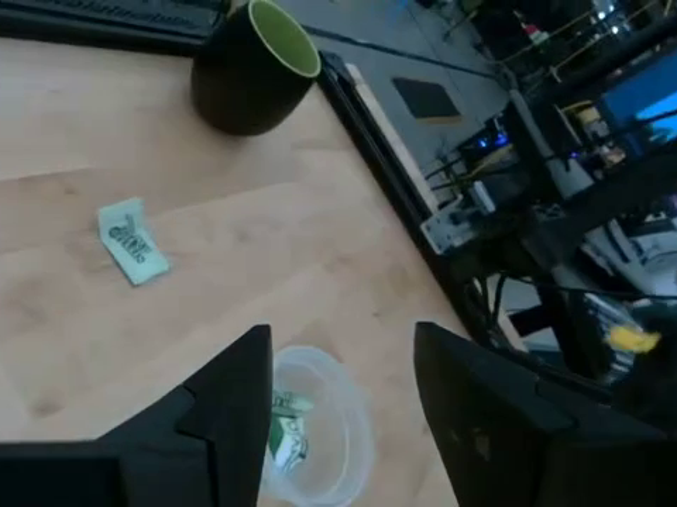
Q: Compute the up-down displacement of the cup at (309, 424) from the gripper's pointing axis in the end effector's frame. Use mm. Tell me briefly.
A: Jog 191 millimetres down.
Q: Give me the depth of the cup at (309, 424). Use mm. Tell me briefly.
A: That's 361 millimetres.
